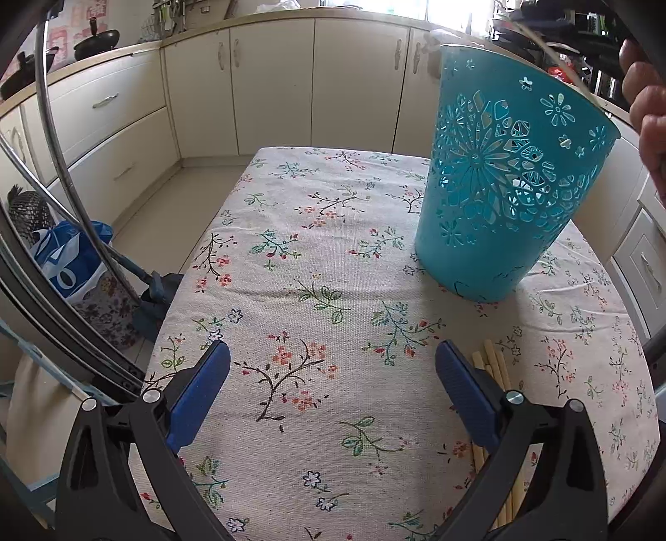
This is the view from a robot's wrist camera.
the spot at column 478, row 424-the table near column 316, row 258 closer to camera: the spot at column 478, row 424
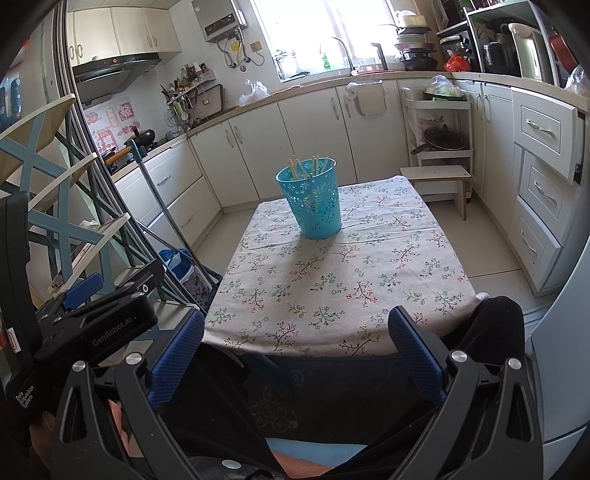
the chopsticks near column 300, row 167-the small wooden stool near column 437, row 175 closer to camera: the chopsticks
